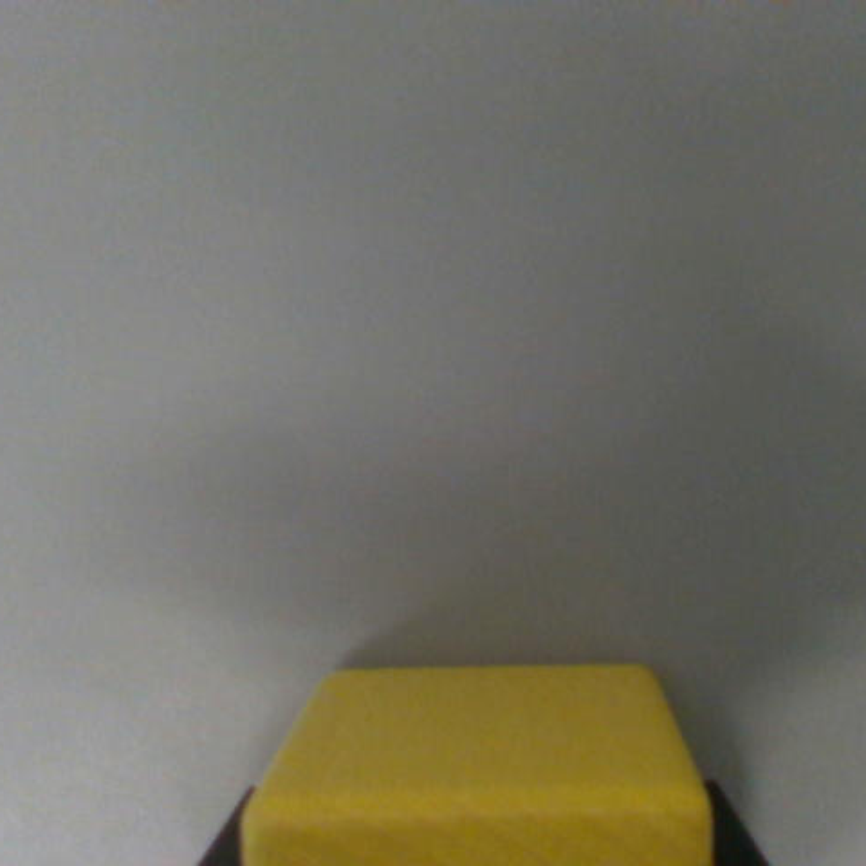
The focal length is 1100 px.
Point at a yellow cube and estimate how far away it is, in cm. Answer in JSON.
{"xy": [414, 765], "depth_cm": 11.0}
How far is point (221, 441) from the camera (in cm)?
14.2
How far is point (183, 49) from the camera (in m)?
0.14
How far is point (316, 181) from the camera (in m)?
0.14
